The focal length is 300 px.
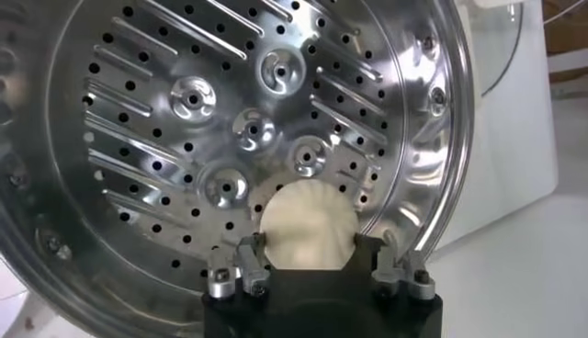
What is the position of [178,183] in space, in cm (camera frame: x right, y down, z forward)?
(-9.4, 1.0, 23.7)

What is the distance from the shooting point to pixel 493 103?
518mm

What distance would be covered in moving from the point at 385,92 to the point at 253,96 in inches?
4.66

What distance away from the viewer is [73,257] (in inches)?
7.39

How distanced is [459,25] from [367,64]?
0.08 meters

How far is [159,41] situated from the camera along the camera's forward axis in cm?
21.8

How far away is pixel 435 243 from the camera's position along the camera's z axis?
0.24 metres

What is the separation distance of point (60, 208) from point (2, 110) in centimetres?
6.6

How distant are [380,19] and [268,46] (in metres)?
0.10

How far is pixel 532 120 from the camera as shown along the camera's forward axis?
1.815 feet

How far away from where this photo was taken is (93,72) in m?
0.21

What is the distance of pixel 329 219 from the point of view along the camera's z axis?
22.9cm

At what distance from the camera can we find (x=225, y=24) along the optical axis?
8.99 inches

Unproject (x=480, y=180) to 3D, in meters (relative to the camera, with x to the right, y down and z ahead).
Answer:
(0.325, 0.018, 0.531)

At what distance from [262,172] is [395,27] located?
0.530 feet

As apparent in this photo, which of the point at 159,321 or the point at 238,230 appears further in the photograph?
the point at 238,230

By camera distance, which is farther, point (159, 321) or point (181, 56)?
point (181, 56)

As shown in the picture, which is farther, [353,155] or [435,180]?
[353,155]

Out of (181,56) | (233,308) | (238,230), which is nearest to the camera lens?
(233,308)

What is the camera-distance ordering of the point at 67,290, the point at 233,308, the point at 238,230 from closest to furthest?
the point at 233,308 → the point at 67,290 → the point at 238,230

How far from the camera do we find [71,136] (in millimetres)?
207

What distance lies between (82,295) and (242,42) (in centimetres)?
20.1

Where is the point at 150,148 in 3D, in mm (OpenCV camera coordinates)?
(-112, -17, 228)
